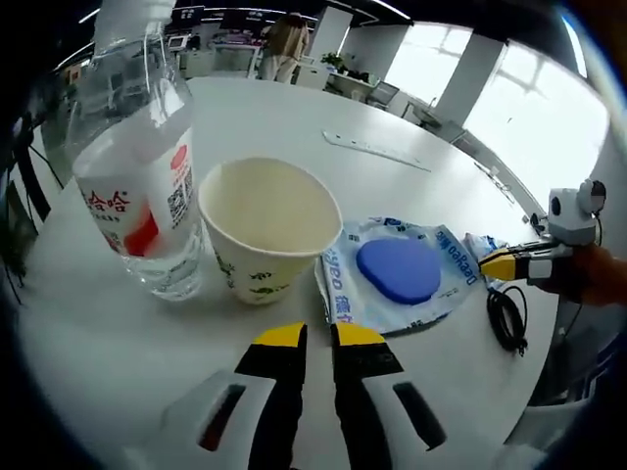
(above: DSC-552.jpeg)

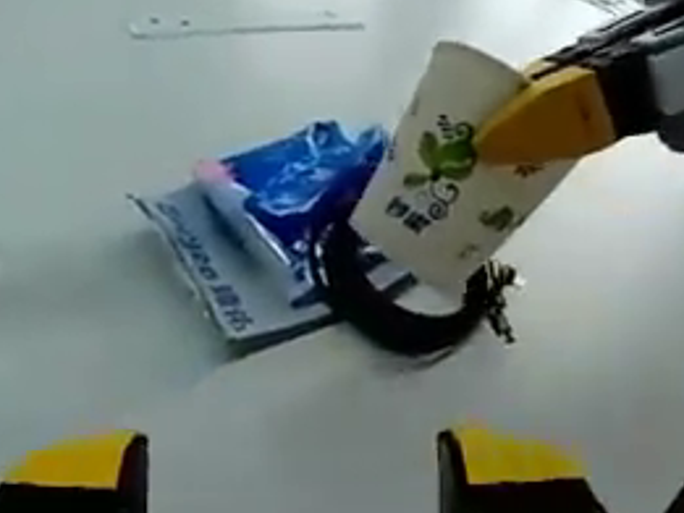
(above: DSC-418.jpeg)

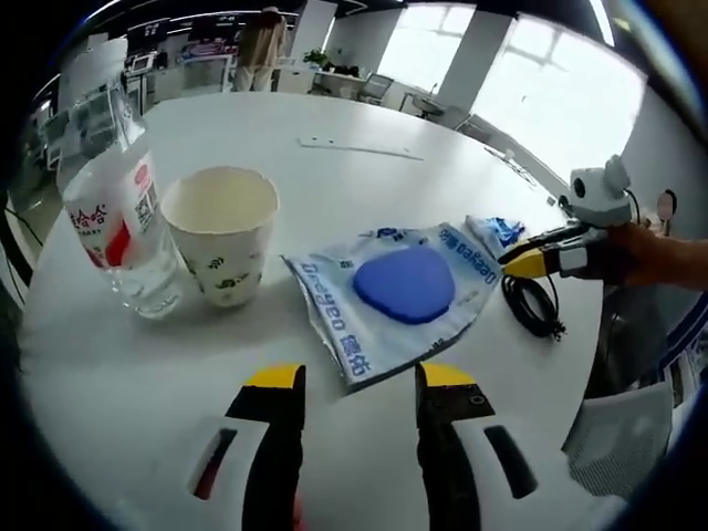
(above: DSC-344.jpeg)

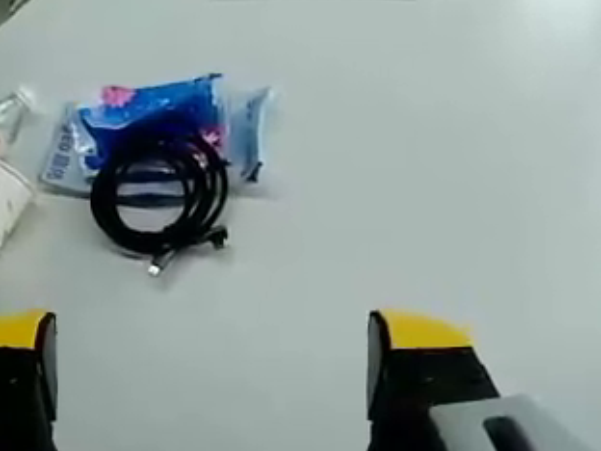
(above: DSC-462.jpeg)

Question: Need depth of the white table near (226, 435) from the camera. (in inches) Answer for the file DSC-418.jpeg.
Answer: 9.1 inches

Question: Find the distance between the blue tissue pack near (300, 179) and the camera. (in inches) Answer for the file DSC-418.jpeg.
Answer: 12.9 inches

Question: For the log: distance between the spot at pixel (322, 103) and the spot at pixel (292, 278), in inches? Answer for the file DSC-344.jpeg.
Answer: 28.9 inches

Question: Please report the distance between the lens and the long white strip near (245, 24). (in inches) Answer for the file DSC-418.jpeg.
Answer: 22.2 inches

